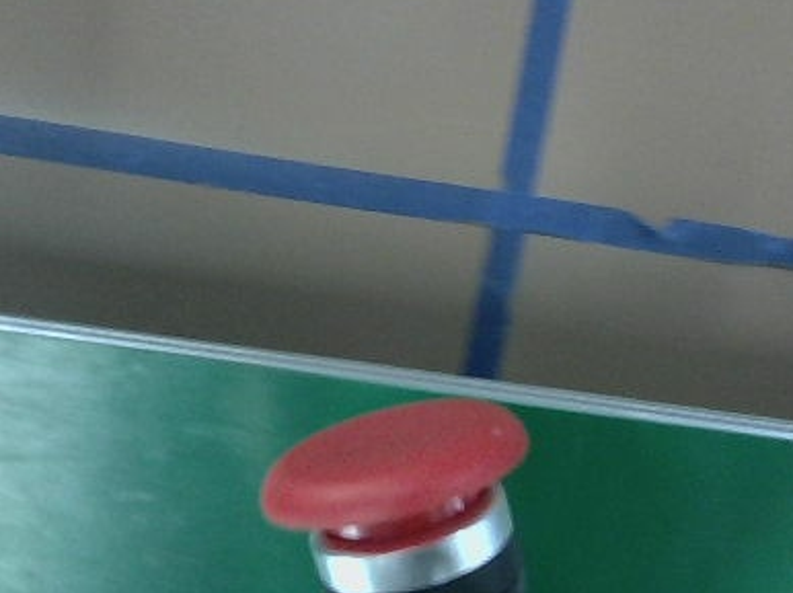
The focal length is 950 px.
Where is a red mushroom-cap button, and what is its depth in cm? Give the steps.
Pixel: (385, 468)
Edge pixels: (266, 511), (518, 421)
Apparent span = sqrt((518 - 266)^2 + (511 - 421)^2) = 268 px
Real span: about 4.1 cm
Depth = focal length * real span / apparent span = 950 * 4.1 / 268 = 14.5 cm
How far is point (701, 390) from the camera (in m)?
0.256
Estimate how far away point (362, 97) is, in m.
0.247
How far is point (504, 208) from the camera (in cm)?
25.0
